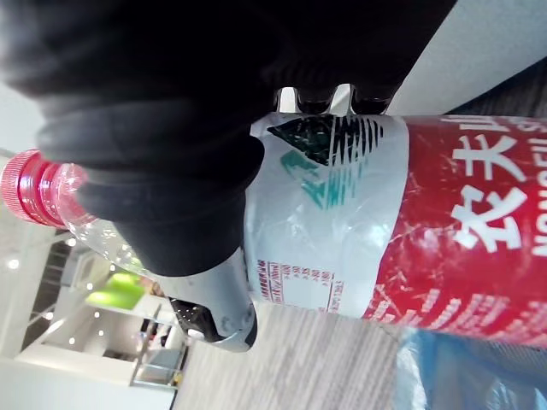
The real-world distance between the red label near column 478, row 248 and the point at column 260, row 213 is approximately 2.2 inches.
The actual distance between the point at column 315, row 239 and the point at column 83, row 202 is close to 2.3 inches.
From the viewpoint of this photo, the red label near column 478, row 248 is 2.5 inches away.
